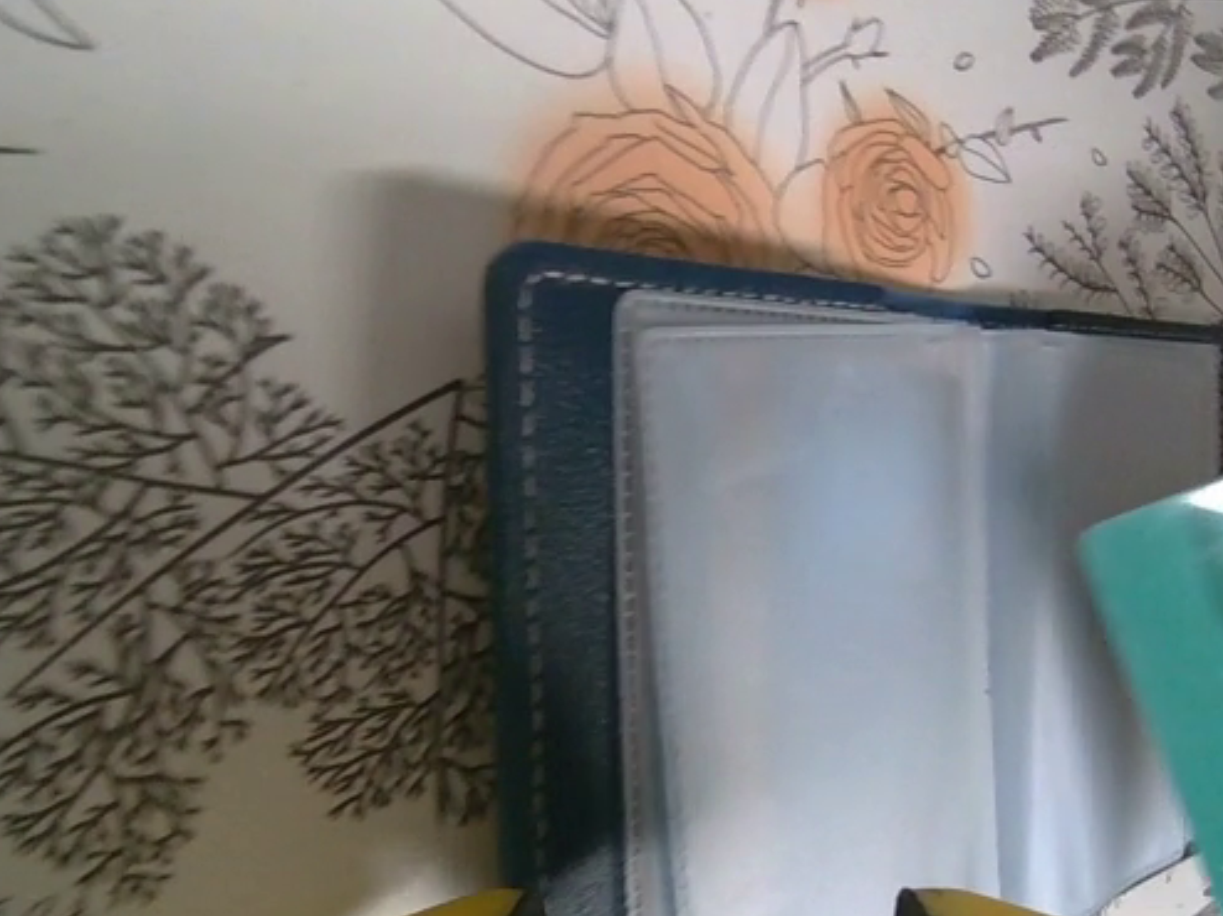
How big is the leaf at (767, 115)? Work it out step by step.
Actual size ≈ 1.7 cm
Opposite edges: (767, 38), (767, 174)
Size in pixels = 174 - 38 = 136 px
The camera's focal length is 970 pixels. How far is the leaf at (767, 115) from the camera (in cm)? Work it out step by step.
Distance = focal length · actual size / size in pixels = 970 · 1.7 / 136 = 12.1 cm
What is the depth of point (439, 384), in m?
0.101
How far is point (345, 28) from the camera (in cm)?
9.3
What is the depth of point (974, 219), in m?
0.147
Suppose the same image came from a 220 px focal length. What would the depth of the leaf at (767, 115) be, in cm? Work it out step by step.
Distance = focal length · actual size / size in pixels = 220 · 1.7 / 136 = 2.8 cm
